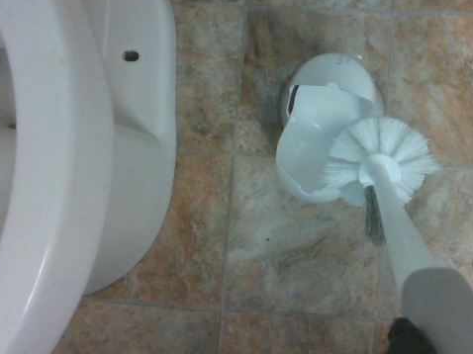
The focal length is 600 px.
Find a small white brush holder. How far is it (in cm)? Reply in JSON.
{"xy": [332, 92], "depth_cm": 61.0}
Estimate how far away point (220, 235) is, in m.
0.767
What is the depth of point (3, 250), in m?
0.411
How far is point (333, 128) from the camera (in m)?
0.653
